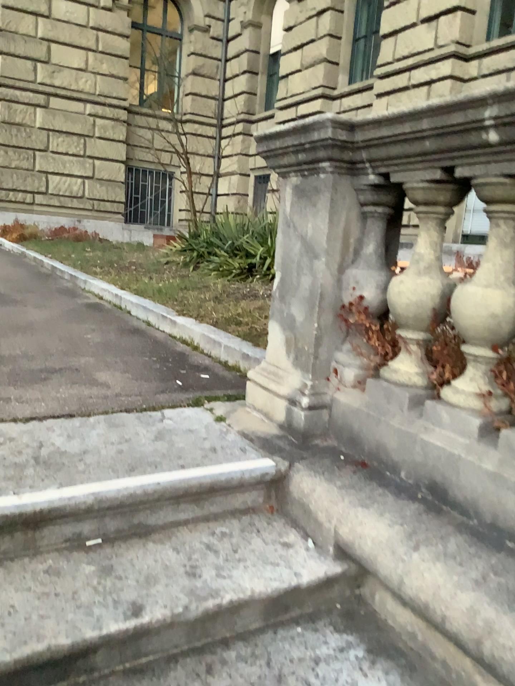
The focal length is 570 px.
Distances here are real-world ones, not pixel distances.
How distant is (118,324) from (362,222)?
2.39 metres

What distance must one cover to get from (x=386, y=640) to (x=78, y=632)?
775mm

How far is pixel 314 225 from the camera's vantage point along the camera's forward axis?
197 cm

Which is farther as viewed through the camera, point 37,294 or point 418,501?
point 37,294

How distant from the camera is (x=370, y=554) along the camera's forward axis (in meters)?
1.40

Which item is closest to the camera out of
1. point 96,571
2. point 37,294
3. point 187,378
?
point 96,571

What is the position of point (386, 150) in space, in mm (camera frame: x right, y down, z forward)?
(383, -547, 1673)

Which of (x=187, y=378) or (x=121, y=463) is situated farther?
(x=187, y=378)

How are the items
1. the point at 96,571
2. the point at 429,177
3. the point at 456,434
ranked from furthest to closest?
the point at 429,177
the point at 456,434
the point at 96,571

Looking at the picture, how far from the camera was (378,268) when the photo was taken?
1.94 m

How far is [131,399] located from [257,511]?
782 millimetres

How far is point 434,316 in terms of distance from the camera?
1.68 m

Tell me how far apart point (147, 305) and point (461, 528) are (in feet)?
10.7

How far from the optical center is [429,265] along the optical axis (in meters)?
1.74

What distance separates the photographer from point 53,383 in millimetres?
2418

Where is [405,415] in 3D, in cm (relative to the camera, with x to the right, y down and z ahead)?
(44, 24, 169)

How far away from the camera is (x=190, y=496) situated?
1.66 m

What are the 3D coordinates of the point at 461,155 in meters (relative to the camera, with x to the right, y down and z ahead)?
(0.53, -0.47, 1.47)

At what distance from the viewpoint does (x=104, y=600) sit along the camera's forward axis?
1.29 m

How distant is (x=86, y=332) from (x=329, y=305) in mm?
2050

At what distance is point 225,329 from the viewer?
3455 mm

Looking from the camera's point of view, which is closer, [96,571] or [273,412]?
[96,571]

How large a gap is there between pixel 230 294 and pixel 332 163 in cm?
264
